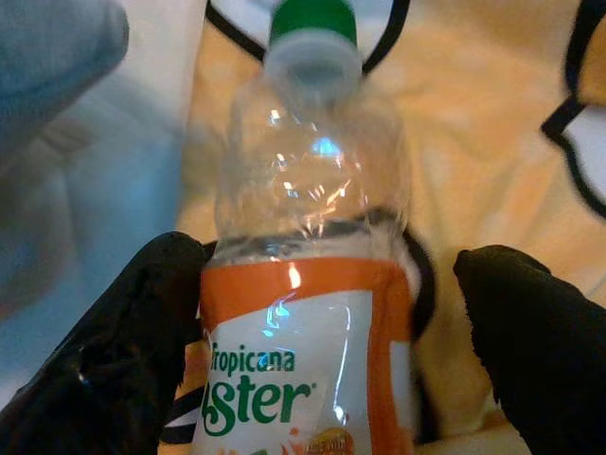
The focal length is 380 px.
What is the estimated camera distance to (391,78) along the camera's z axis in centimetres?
12.8

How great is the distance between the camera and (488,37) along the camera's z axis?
126mm

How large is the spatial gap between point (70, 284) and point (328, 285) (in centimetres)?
10.8

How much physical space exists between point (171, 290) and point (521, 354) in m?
0.069

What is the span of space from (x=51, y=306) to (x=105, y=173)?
0.051m

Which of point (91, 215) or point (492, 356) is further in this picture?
point (91, 215)

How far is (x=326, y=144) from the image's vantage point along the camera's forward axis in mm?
91

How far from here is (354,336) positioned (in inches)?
3.01

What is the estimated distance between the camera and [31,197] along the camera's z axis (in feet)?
0.457

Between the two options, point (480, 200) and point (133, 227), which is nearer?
point (480, 200)

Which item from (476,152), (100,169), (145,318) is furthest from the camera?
(100,169)

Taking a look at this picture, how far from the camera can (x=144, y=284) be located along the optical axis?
72 millimetres

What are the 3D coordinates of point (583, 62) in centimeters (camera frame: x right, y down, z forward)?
(9.1, -5.3, 12.5)

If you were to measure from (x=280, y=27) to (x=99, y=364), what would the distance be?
0.087 meters

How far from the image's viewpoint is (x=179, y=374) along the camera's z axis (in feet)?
0.257

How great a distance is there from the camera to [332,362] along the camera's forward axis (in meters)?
0.073

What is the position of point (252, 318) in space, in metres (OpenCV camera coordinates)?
(-0.010, 0.019, 0.078)
